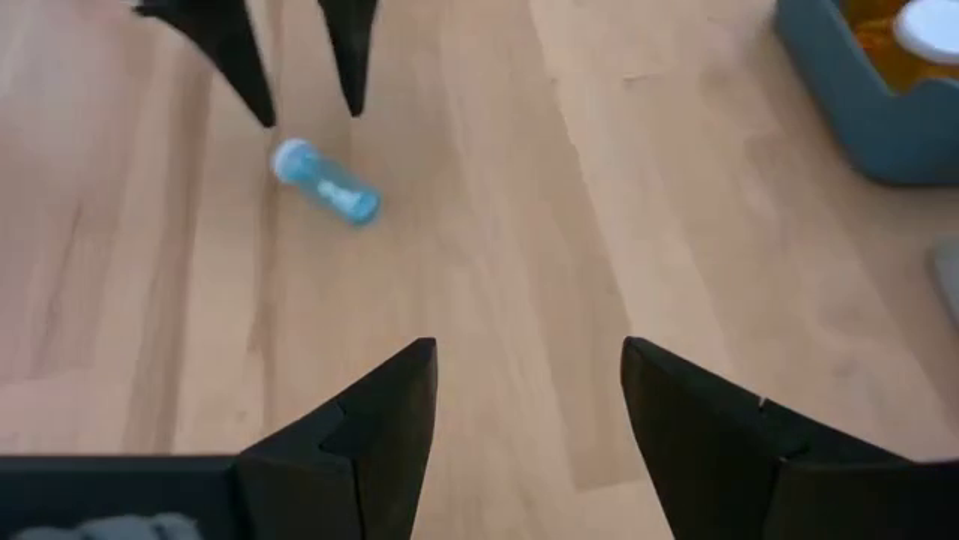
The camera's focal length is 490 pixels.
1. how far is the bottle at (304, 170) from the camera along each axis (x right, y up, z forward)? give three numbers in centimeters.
(-10.3, 6.0, 28.2)
